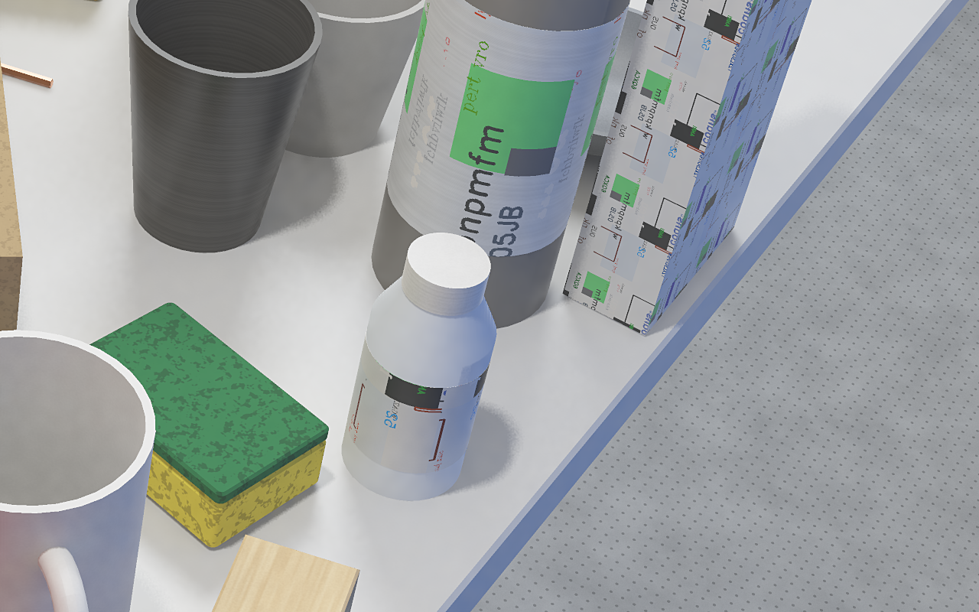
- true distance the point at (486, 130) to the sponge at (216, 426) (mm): 154
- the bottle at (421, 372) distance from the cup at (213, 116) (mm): 144
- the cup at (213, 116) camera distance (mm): 900
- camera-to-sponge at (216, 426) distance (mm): 842
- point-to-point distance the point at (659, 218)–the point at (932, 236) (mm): 1483
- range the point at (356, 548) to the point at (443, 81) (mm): 179
